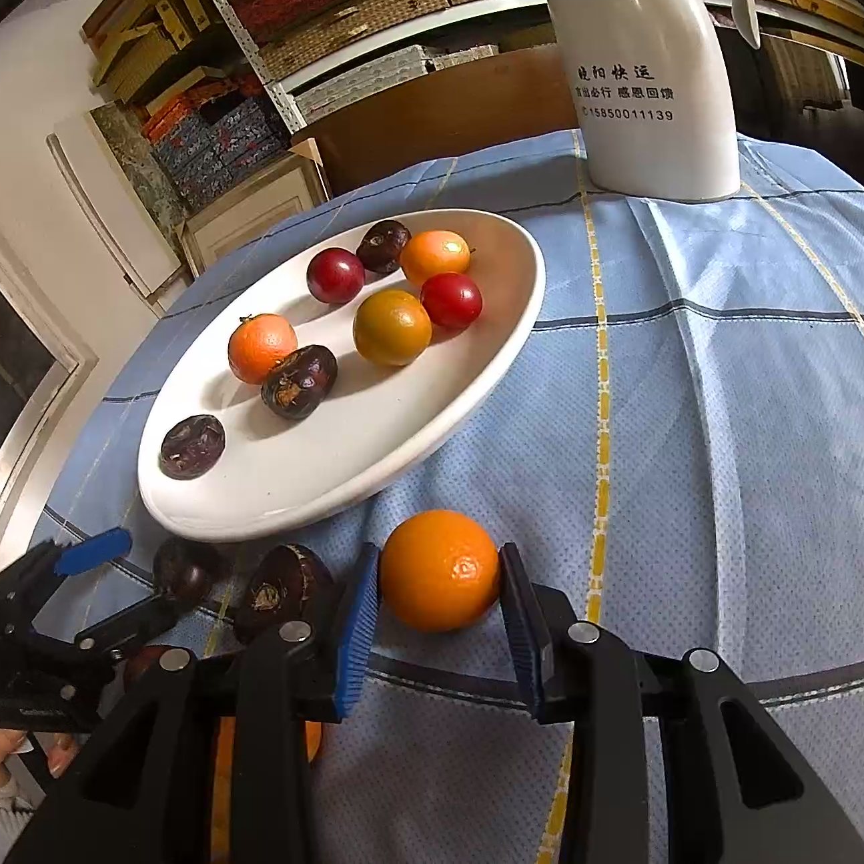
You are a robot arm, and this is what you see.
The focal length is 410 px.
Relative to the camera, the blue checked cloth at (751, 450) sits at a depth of 118mm.
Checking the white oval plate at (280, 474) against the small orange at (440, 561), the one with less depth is the small orange.
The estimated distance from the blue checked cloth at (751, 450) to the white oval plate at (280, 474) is 201mm.
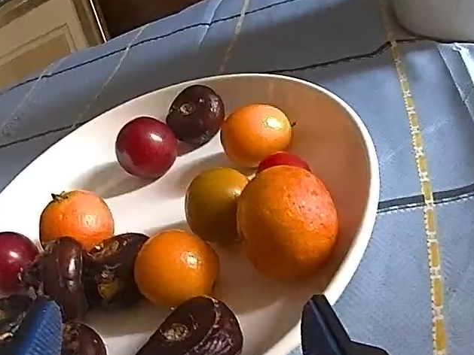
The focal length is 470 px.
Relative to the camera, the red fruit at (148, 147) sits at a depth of 293mm.
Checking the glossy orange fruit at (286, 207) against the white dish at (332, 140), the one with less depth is the glossy orange fruit.
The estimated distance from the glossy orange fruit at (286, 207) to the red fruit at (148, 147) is 136mm.
